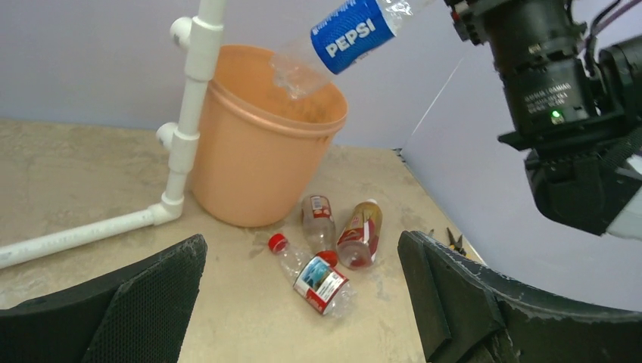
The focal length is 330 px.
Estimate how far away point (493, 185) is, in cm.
84.2
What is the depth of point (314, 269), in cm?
51.1
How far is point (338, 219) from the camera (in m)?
0.704
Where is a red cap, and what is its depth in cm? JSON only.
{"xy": [277, 242], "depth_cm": 55.7}
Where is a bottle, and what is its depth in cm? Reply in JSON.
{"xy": [322, 285], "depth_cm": 49.9}
